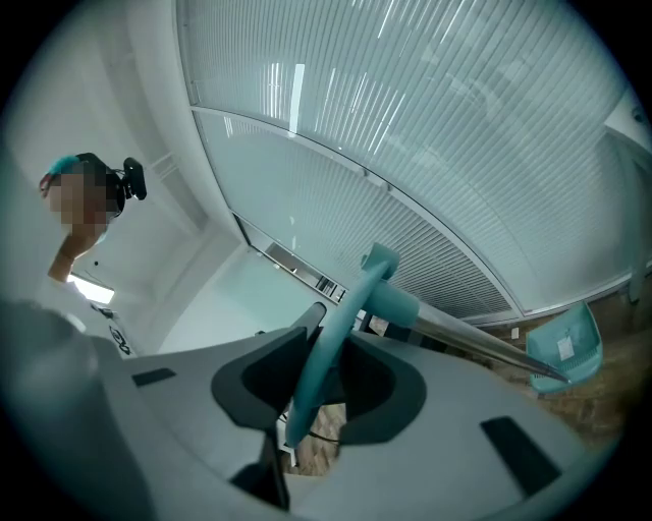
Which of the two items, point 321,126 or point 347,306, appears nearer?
point 347,306

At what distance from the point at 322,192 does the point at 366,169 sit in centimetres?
26.8

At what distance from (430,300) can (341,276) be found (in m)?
0.70

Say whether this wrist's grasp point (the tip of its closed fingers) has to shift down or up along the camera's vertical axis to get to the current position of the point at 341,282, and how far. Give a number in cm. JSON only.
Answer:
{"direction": "down", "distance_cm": 19.9}

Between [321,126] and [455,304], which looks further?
[455,304]

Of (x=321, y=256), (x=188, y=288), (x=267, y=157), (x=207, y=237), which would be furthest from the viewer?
(x=207, y=237)

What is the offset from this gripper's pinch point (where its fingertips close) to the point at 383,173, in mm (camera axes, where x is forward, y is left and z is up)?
(359, -197, 328)

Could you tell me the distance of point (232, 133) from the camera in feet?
2.16

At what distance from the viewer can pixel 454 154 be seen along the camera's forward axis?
29.4 cm

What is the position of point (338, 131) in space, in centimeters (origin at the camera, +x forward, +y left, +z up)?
(42.7, -3.9, 40.7)

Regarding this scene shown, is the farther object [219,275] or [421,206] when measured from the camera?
[219,275]

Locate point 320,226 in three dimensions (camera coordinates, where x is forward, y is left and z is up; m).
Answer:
(0.923, 0.040, 0.175)

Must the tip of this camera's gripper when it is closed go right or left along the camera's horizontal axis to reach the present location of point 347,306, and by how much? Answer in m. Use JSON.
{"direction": "right", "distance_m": 0.020}

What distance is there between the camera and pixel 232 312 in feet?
6.44

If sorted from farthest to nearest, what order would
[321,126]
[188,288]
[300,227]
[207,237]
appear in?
[207,237]
[188,288]
[300,227]
[321,126]

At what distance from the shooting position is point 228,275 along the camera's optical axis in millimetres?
2173

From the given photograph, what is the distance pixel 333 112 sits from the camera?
381 mm

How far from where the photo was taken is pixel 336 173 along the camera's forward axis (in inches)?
22.66

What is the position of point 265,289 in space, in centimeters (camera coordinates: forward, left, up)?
(219.9, 92.7, -51.8)

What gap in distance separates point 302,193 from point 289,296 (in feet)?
5.84

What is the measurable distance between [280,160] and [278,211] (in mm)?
425

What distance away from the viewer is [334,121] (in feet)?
1.32

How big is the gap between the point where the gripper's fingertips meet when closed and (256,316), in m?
2.31

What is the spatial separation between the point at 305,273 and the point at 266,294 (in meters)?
0.68

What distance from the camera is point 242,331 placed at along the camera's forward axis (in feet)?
6.19

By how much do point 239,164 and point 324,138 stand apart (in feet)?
2.33

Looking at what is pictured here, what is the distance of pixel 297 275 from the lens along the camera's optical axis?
239.3 centimetres
